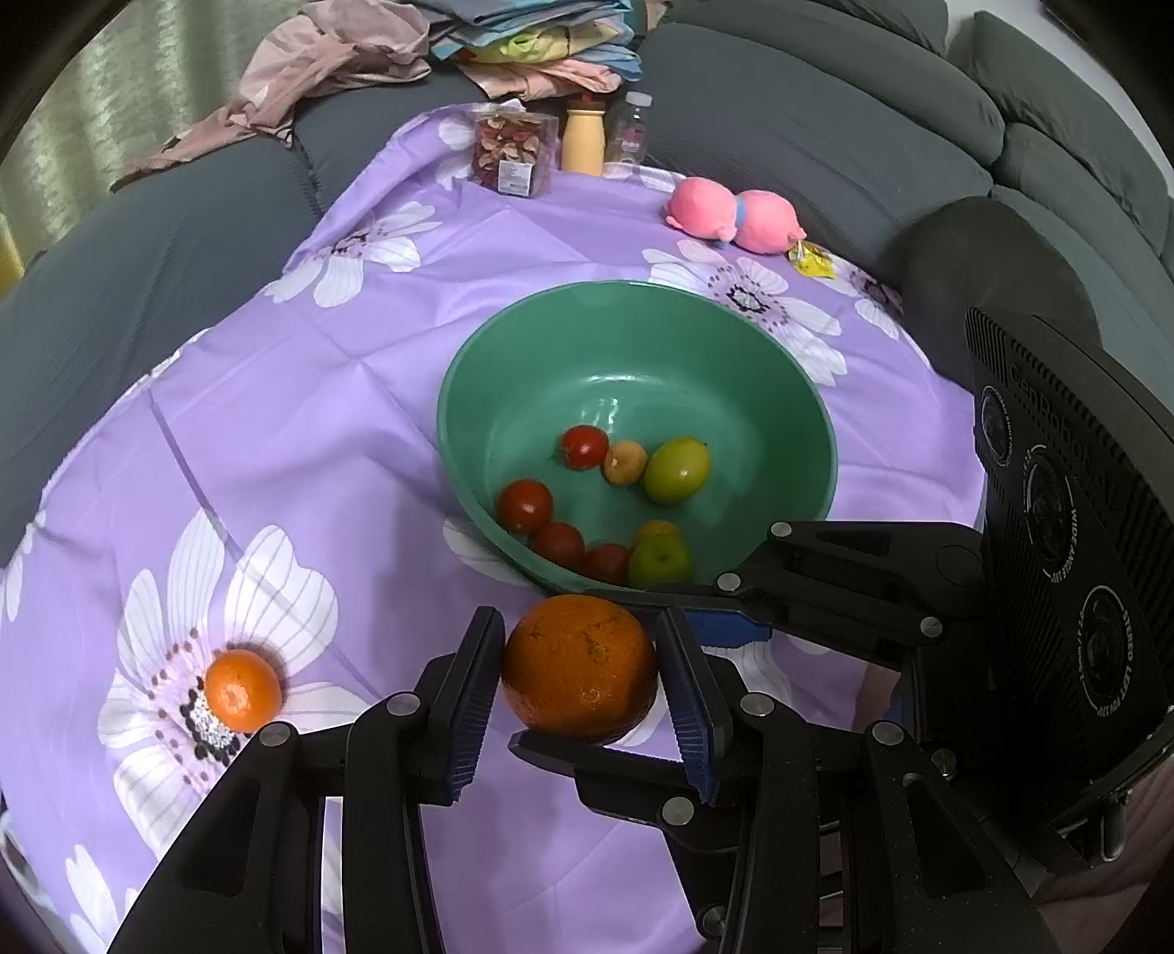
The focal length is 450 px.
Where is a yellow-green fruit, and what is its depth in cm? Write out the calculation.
Pixel: (674, 475)
Edges: (649, 497), (704, 443)
Span in the image = √((704 - 649)² + (497 - 443)²) = 77 px
Real span ≈ 4.5 cm
Distance from the camera = focal length × real span / span in the image = 450 × 4.5 / 77 = 26.3 cm
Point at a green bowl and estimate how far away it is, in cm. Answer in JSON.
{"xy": [650, 365], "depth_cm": 30.1}
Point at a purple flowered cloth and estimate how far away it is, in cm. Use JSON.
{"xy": [263, 494], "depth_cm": 23.2}
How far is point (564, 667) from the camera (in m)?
0.10
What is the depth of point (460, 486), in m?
0.18
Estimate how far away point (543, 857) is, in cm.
16.1
